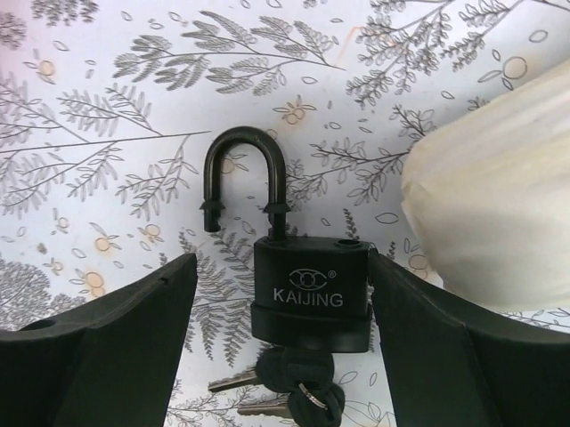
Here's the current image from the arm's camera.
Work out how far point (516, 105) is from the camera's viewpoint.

~10.1 cm

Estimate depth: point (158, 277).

~11.2 cm

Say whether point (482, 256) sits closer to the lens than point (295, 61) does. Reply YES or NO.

YES

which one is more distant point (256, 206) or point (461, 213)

Point (256, 206)

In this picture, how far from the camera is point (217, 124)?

~17.1 cm

